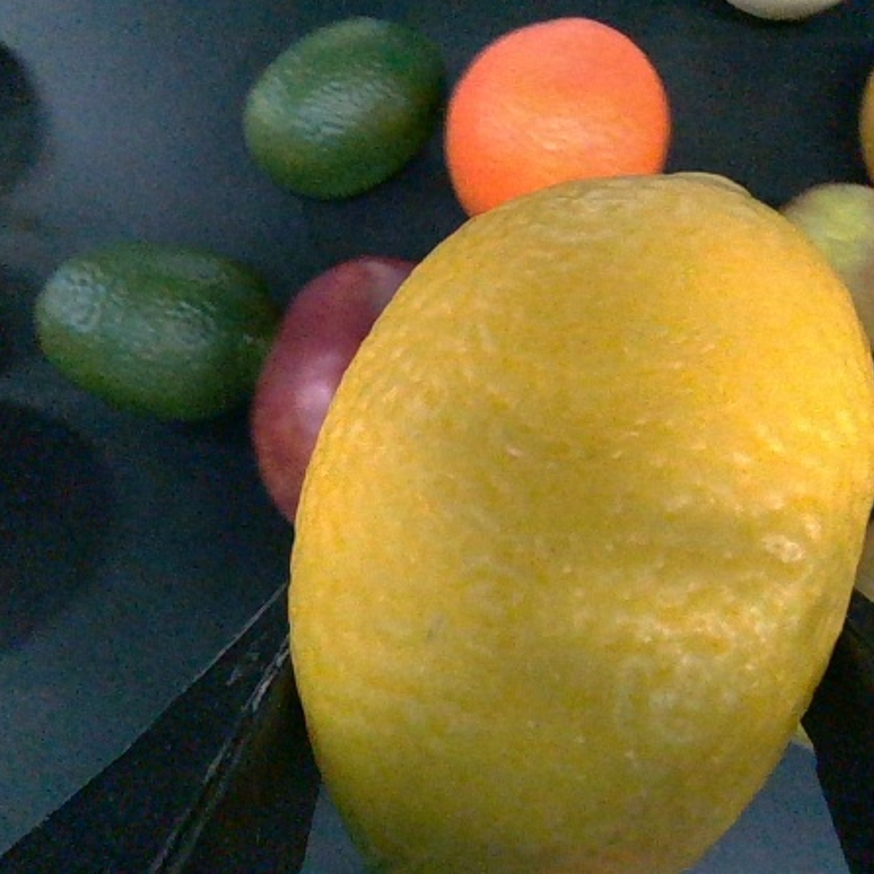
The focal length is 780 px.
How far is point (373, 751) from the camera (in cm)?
7.0
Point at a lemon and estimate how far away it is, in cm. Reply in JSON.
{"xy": [590, 541], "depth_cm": 6.6}
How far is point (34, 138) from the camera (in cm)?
33.0
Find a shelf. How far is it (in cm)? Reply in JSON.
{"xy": [42, 716], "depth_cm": 23.2}
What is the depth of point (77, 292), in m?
0.241
